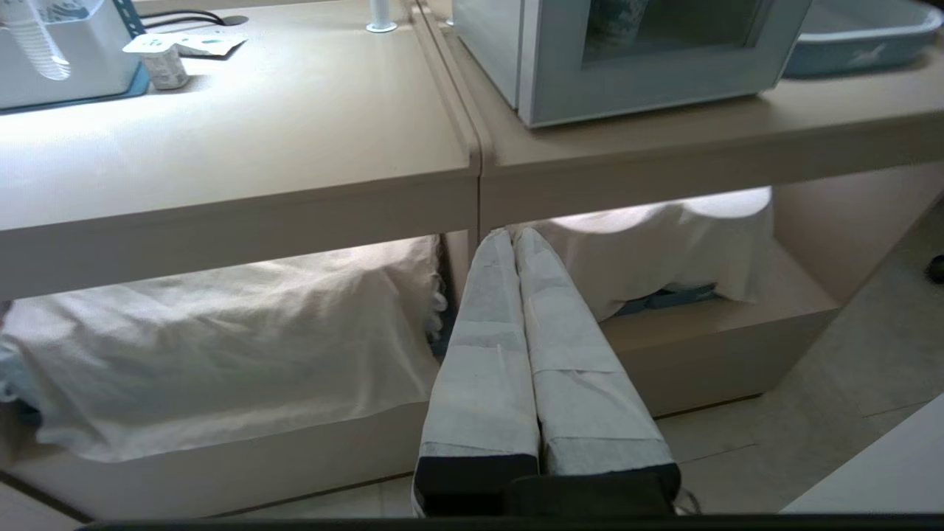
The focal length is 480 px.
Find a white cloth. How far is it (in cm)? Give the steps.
Position in the image: (204, 358)
Endpoints: (34, 386), (423, 325)
Span in pixels = √((423 − 34)² + (386 − 325)²) = 394 px
Real span ≈ 66.7 cm
Distance = focal length × real span / span in pixels = 480 × 66.7 / 394 = 81.3 cm
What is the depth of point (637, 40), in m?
0.70
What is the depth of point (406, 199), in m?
0.60
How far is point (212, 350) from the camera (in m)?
0.85
